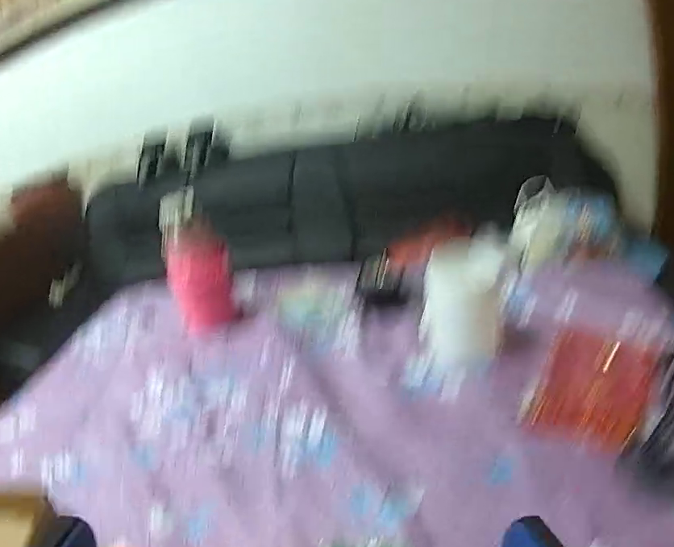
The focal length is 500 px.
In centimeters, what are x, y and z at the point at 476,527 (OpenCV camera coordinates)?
(11.1, 18.7, 33.1)

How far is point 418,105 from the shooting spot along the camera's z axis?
167.8cm

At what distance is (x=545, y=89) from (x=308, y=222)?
3.232 ft

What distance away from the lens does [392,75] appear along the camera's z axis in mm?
1646

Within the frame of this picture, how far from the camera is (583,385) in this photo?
1.451 ft

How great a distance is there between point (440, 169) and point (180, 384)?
118.9cm

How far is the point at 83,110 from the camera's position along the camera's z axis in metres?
1.763

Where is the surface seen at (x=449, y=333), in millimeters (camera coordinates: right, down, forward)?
(120, 61, 518)

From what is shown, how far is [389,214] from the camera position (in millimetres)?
1559

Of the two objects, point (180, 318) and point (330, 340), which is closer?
point (330, 340)

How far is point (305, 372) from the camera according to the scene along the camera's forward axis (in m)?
0.541

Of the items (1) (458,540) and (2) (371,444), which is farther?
(2) (371,444)

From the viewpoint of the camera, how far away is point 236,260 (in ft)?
5.114

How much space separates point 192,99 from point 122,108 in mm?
292

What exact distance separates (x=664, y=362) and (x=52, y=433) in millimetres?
705

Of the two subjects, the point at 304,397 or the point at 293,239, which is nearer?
the point at 304,397

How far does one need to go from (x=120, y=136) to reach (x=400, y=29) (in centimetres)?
112.2

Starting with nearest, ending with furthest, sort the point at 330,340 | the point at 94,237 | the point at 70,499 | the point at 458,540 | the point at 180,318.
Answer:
1. the point at 458,540
2. the point at 70,499
3. the point at 330,340
4. the point at 180,318
5. the point at 94,237

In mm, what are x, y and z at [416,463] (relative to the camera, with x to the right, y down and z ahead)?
(71, 161, 402)

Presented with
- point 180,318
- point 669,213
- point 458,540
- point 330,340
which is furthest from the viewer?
point 669,213

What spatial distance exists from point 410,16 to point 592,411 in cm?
154.1

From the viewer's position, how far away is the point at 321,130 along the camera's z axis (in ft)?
5.733

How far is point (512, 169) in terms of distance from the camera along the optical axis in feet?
4.958
